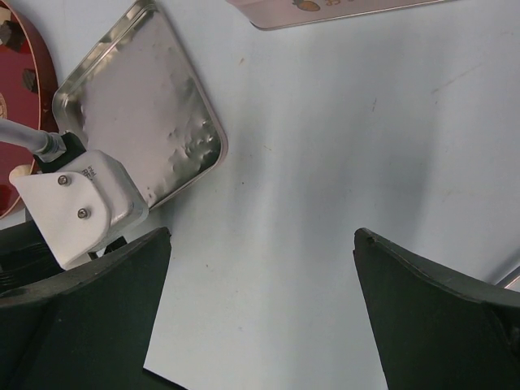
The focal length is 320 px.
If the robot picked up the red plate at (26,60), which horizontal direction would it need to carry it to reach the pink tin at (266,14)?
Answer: right
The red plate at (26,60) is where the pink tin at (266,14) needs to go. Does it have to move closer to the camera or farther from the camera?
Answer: farther
